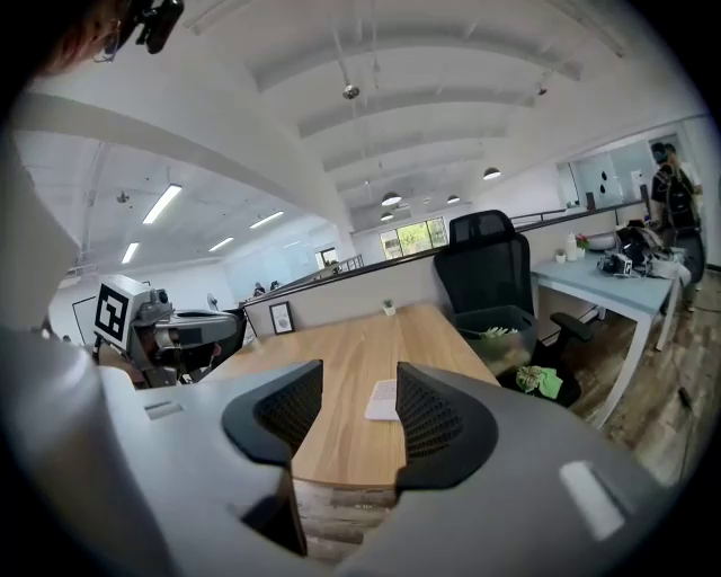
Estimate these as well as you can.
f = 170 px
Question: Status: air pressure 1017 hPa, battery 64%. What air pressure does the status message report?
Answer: 1017 hPa

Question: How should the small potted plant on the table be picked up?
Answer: Gently, by its pot, kept upright.

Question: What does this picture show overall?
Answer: A fisheye view from a gripper in a bright office, with a wooden table, a black office chair, a second table holding assorted items, and people in the background.

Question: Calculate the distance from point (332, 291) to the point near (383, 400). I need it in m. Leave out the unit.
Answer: 0.70

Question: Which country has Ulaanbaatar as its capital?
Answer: Ulaanbaatar is the capital of Mongolia.

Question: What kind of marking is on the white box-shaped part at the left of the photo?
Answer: A black and white square marker.

